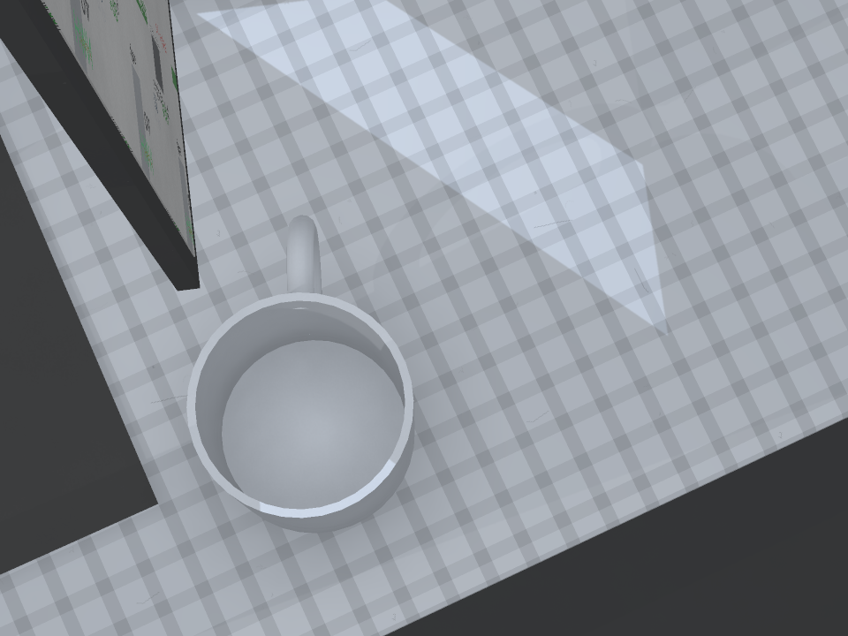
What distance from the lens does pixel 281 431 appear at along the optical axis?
2.514 feet

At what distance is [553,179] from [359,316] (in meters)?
0.141

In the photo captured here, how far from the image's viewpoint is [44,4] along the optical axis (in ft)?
1.314

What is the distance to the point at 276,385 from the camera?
0.769 metres

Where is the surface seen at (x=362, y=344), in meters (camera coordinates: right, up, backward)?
(-0.024, -0.010, -0.744)

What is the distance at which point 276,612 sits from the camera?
75.9 cm

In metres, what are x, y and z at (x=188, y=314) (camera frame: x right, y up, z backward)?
(-0.095, 0.001, -0.778)

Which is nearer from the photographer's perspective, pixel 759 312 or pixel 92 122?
pixel 92 122

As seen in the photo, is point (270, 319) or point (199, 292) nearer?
point (270, 319)

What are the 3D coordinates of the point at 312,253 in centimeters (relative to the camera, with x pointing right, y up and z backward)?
(-4.1, 2.4, -70.2)

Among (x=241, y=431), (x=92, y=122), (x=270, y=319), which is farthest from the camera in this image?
(x=241, y=431)

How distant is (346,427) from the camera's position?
76.7 cm

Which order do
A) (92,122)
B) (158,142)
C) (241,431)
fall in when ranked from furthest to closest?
(241,431)
(158,142)
(92,122)

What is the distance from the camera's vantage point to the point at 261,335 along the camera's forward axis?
2.392ft

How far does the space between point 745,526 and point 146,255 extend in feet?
2.722

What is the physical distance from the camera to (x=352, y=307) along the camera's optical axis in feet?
2.241

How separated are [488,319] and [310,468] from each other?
0.093 m

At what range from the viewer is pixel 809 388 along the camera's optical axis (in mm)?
773

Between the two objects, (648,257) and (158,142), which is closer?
(158,142)

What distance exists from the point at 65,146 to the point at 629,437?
258 mm

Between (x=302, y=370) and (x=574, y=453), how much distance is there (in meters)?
0.114

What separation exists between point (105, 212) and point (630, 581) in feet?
2.649

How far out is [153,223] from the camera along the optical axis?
56.6 cm
